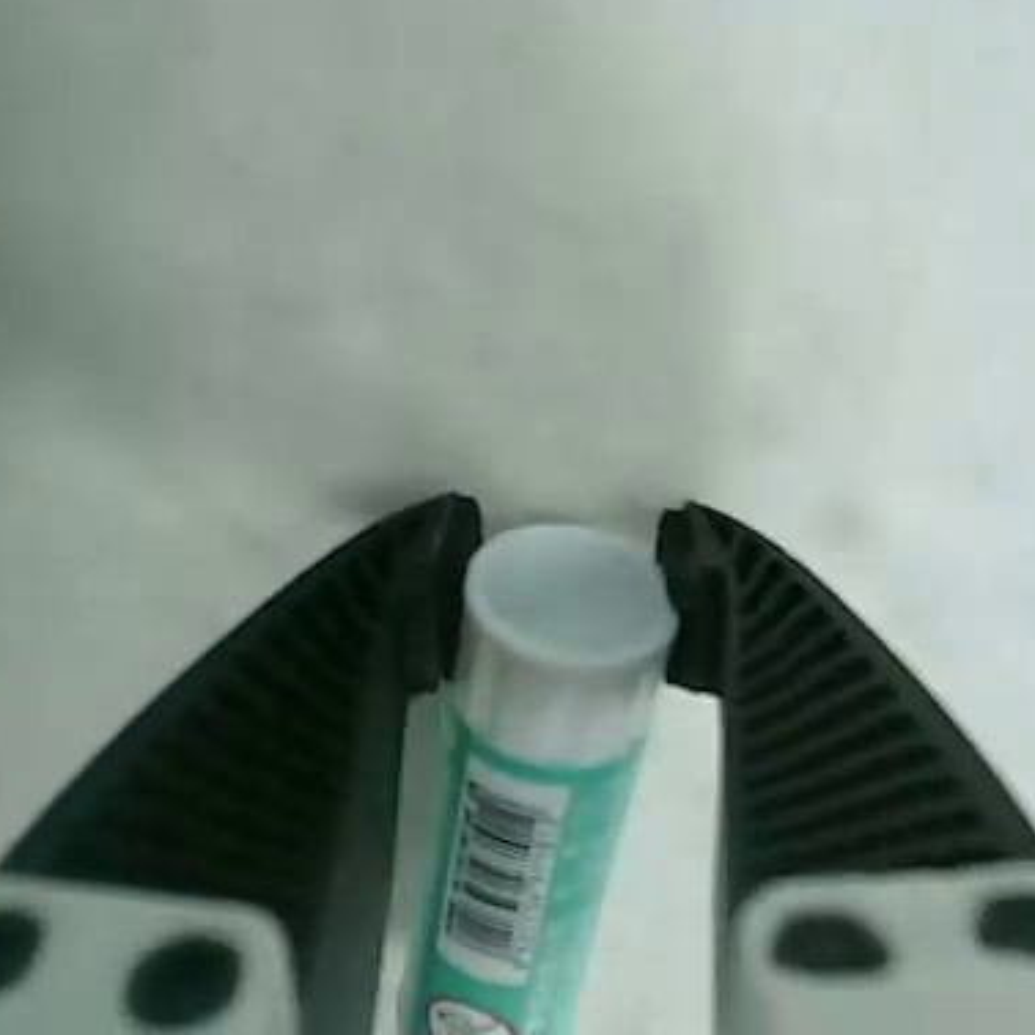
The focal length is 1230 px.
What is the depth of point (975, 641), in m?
0.155
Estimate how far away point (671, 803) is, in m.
0.170
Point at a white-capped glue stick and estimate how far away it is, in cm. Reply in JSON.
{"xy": [569, 621], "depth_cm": 12.3}
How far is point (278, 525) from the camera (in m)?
0.149
